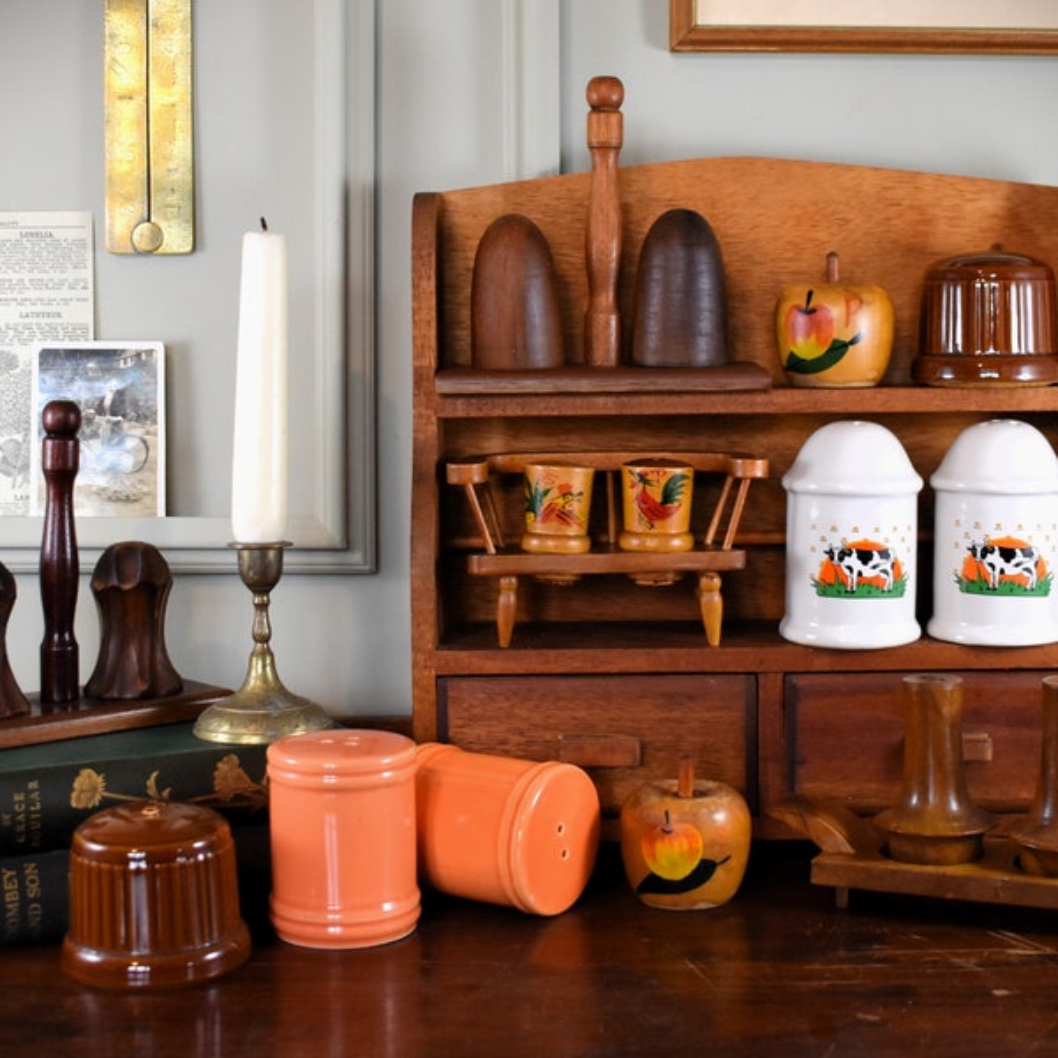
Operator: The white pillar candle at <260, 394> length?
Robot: Around 13.6 centimeters, longest side.
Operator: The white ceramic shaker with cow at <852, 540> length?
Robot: Around 9.8 centimeters, longest side.
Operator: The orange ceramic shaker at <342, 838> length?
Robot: Around 8.4 centimeters, longest side.
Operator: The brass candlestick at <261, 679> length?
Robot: Around 8.5 centimeters, longest side.
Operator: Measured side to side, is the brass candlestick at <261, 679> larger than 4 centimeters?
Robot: yes
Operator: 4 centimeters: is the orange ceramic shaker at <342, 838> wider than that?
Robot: yes
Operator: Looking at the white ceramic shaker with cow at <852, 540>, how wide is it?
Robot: I'd say 5.5 centimeters.
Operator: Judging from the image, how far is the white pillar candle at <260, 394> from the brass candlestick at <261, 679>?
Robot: Just about 12.2 centimeters.
